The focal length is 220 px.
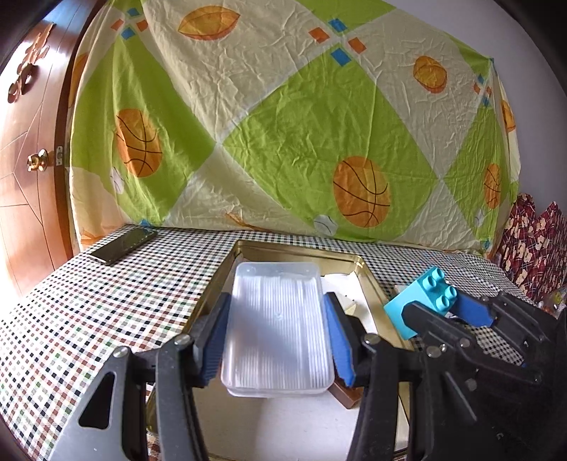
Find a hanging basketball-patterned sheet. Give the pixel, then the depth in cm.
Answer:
[284,124], 38.3 cm

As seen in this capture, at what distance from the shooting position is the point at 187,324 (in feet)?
0.539

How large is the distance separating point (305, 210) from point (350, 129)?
0.669 ft

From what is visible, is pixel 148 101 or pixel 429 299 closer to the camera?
pixel 429 299

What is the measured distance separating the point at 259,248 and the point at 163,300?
0.532 ft

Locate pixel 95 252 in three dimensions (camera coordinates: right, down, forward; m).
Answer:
(-0.347, 0.019, 0.306)

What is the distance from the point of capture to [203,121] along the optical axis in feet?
1.235

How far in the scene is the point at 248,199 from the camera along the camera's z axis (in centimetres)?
46.2

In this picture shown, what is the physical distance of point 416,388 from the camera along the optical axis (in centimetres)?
5.4

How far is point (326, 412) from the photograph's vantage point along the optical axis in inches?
5.20

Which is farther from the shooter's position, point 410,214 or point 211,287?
point 410,214

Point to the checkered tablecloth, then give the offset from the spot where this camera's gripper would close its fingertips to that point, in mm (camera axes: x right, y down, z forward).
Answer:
(106, 301), offset (-226, 44, 83)

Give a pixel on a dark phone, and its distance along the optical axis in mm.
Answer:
[122, 245], 349 mm

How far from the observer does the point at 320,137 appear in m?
0.394

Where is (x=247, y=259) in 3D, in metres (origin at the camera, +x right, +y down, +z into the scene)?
(-0.046, 0.026, 0.334)

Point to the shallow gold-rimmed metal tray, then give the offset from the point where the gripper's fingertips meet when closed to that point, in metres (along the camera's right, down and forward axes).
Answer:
(301, 248), offset (0.038, -0.025, 0.204)

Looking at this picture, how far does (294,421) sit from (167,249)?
35.8 centimetres

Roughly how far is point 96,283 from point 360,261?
410mm

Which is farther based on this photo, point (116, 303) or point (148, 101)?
point (148, 101)

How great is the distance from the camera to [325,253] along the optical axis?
32.7cm

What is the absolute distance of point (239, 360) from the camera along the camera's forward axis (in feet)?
0.294
